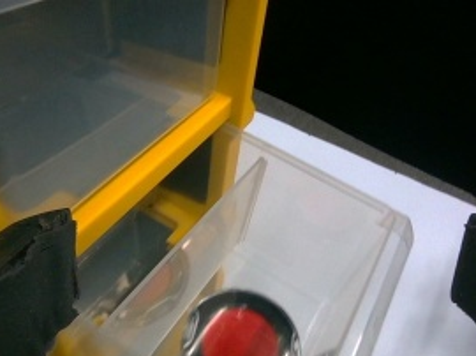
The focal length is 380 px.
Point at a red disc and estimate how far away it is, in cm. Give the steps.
Position in the image: (240, 339)
Edge pixels: (201, 347), (277, 347)
Size in the image = 277 - 201 = 76 px
Real size ~ 3.9 cm
Distance = focal length * real size / size in the image = 380 * 3.9 / 76 = 19.5 cm
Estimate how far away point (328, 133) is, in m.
1.593
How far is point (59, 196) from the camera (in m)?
0.123
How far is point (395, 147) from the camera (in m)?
1.519
